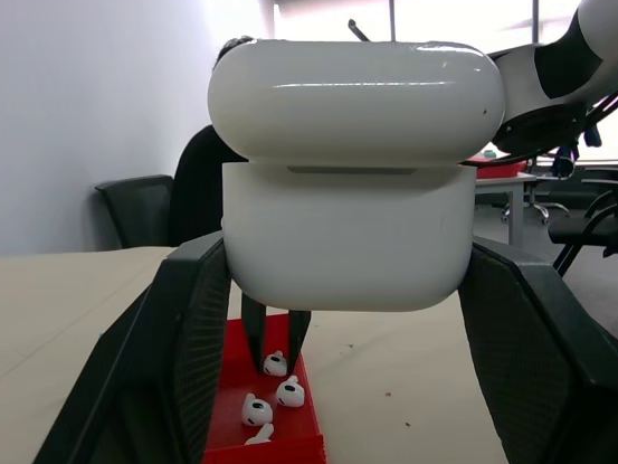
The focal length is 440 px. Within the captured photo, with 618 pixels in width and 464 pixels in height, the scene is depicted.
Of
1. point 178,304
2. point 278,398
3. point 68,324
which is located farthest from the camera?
point 68,324

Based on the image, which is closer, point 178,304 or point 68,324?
point 178,304

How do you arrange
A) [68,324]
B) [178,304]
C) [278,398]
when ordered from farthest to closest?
1. [68,324]
2. [278,398]
3. [178,304]

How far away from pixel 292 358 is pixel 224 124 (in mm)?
237

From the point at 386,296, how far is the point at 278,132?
0.038 metres

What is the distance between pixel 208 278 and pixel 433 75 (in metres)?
0.052

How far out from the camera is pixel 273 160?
7.9 cm

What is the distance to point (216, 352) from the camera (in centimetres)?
8.3

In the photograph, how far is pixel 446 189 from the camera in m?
0.083

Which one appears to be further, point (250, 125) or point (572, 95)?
point (572, 95)

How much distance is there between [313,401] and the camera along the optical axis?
289 millimetres

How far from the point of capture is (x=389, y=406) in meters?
0.278

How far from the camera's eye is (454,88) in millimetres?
70

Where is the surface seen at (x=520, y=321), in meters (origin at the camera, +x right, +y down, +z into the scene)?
(0.033, 0.014, 0.069)

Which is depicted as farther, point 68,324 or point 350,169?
point 68,324

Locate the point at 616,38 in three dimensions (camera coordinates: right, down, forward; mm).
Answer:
(196, -124, 272)

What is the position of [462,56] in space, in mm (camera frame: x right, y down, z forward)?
(25, -29, 72)

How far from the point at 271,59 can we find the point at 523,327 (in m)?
0.059

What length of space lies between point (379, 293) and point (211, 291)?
0.032 m

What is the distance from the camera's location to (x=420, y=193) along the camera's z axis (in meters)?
0.083

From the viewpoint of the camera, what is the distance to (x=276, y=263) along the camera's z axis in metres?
0.087

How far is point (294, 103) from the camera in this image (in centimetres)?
7.1
